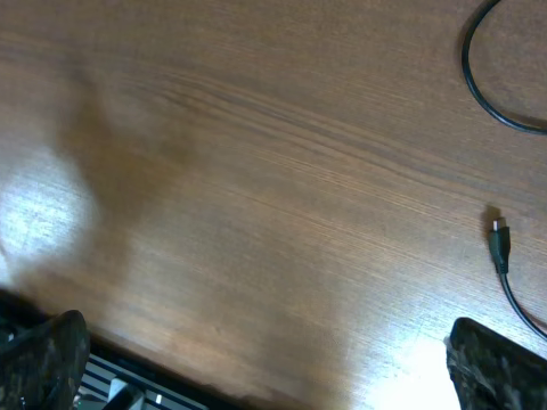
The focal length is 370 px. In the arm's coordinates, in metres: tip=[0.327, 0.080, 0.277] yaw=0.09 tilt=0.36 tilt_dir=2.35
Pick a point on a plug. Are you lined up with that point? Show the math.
Plug: at (498, 232)
Where the gripper would land: (339, 195)
Error right in the image ≈ 0.146 m
Error up in the image ≈ -0.029 m
Image right, in the arm's axes = (cos(yaw), sin(yaw)) = (cos(0.09), sin(0.09)) = (0.996, 0.090)
Image up, in the arm's axes = (-sin(yaw), cos(yaw)) = (-0.090, 0.996)
Move = error right × image right + error up × image up = 0.146 × (0.996, 0.090) + (-0.029) × (-0.090, 0.996) = (0.148, -0.016) m
New position = tip + move = (0.327, 0.080) + (0.148, -0.016) = (0.475, 0.064) m
Length of the move = √(0.148² + (-0.016)²) = 0.149 m
Lined up (within 0.02 m)? 0.149 ≥ 0.02, so no
